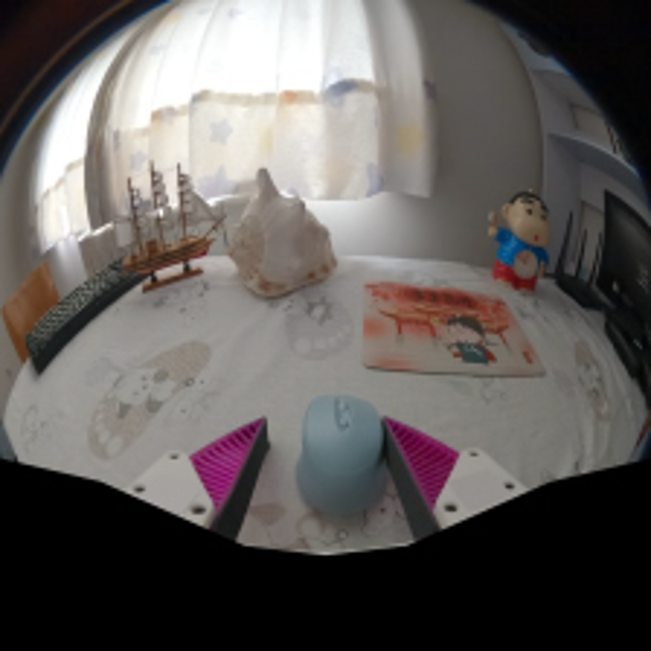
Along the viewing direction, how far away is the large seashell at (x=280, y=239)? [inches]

13.5

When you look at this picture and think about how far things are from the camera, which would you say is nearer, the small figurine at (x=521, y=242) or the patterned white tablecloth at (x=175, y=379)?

patterned white tablecloth

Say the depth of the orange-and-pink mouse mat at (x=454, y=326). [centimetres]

31.9

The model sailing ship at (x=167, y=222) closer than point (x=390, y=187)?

yes

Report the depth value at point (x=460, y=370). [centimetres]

25.3

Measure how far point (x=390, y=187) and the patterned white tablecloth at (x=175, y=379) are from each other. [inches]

26.2

